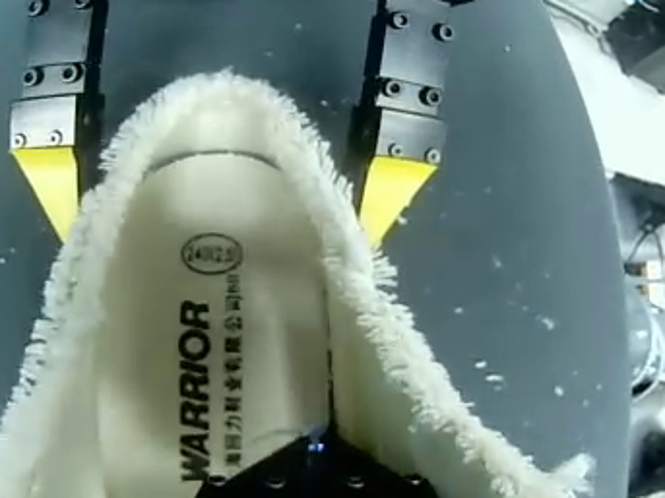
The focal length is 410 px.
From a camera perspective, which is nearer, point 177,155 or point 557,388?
point 177,155

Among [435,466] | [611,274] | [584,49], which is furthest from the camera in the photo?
[584,49]

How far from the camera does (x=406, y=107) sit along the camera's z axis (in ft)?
0.355

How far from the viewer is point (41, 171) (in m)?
0.085

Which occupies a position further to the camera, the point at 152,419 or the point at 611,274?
the point at 611,274

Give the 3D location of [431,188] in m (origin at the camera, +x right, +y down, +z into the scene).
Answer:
(0.040, -0.025, 0.162)

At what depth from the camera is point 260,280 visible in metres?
0.113

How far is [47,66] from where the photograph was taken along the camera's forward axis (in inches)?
3.11

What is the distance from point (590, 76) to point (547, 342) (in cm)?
186.8

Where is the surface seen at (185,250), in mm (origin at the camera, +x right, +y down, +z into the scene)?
(-41, 0, 109)

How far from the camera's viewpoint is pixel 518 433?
15.0 cm

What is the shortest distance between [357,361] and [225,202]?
0.058m

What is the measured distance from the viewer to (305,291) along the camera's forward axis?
114 mm

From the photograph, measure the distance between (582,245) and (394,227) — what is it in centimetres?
11.0

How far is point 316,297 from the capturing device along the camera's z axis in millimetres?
114

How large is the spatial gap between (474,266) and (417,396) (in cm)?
9.3

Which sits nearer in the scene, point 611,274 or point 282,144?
point 282,144

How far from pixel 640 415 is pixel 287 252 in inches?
42.04

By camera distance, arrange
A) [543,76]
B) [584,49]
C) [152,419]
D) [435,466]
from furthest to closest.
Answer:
1. [584,49]
2. [543,76]
3. [152,419]
4. [435,466]

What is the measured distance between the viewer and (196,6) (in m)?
0.155

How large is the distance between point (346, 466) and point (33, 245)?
124 millimetres

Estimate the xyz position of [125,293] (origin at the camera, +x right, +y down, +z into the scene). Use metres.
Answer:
(-0.059, 0.012, 0.106)

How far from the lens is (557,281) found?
17.3 cm
